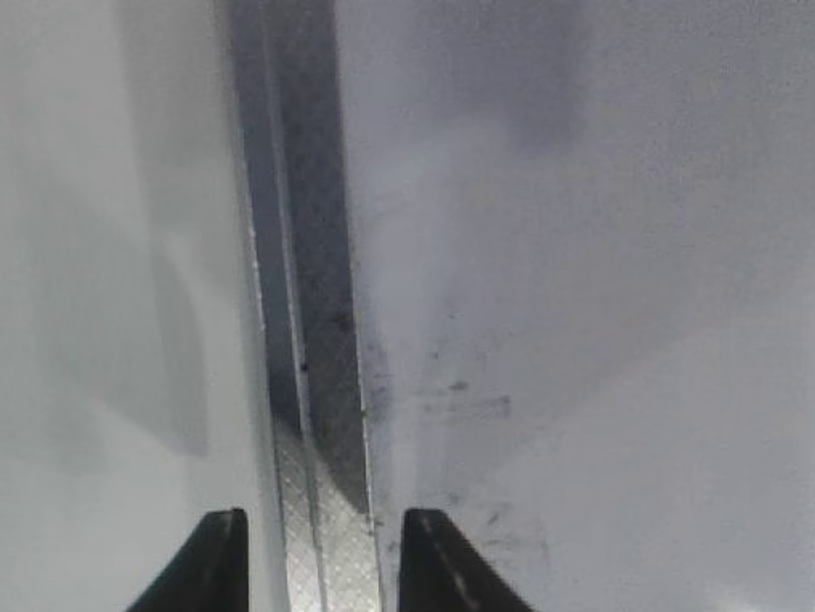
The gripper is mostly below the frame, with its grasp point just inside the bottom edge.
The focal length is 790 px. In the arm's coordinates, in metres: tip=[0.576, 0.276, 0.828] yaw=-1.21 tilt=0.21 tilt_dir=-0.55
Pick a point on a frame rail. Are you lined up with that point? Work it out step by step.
Frame rail: pixel (310, 403)
Going straight down, the gripper lands at: (308, 537)
Gap right in the picture: about -0.001 m
Gap up in the picture: about 0.024 m
Picture right, in the arm's axes = (cos(yaw), sin(yaw)) = (cos(-1.21), sin(-1.21)) = (0.353, -0.936)
Picture up, in the arm's axes = (-sin(yaw), cos(yaw)) = (0.936, 0.353)
Move = gap right * picture right + gap up * picture up = -0.001 * (0.353, -0.936) + 0.024 * (0.936, 0.353) = (0.022, 0.009) m
Goal = tip + move = (0.576, 0.276) + (0.022, 0.009) = (0.598, 0.285) m
Length of the move = sqrt(0.022^2 + 0.009^2) = 0.024 m
Lined up (within 0.02 m)? 0.024 >= 0.02, so no
